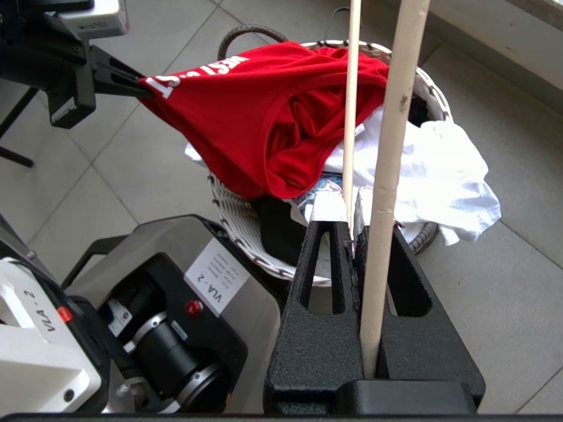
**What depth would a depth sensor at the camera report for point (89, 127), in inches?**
48.7 inches.

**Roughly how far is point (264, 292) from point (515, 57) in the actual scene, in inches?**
24.0 inches.

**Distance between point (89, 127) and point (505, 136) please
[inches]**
45.7 inches.

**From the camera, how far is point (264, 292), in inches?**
24.4 inches.

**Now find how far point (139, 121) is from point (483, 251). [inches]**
38.4 inches.

